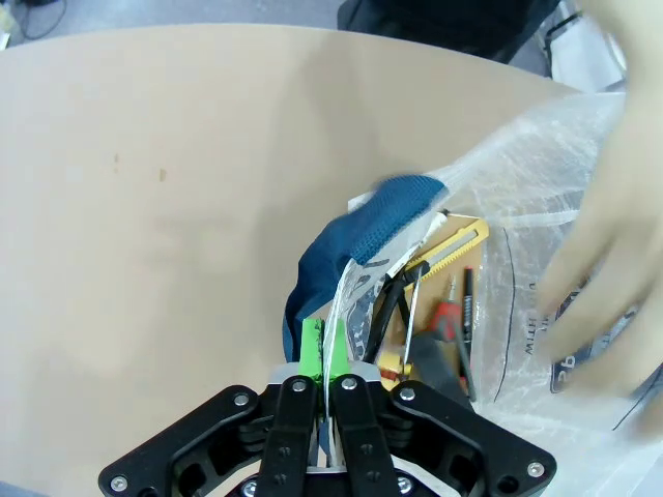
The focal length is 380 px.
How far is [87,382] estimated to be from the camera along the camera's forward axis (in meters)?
0.338

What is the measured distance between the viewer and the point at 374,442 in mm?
84

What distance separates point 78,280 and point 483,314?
0.456 m

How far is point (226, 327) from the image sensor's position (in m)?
0.372

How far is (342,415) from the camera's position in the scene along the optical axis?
0.095m

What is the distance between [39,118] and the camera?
326mm

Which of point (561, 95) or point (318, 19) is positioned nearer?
point (561, 95)

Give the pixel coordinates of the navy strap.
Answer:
(363, 243)

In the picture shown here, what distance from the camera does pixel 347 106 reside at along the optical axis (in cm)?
40.0

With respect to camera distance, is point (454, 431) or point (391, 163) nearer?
point (454, 431)

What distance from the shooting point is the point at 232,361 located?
37.2 centimetres

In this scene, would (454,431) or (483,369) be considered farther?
(483,369)

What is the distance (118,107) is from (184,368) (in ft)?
0.966

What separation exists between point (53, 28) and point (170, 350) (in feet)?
5.418

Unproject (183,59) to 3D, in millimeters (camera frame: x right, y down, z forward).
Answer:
(-166, -219, 362)

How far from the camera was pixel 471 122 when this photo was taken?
0.432 metres

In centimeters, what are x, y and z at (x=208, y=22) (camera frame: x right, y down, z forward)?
(-47.7, -90.5, 122.0)

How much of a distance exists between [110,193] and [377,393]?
360mm
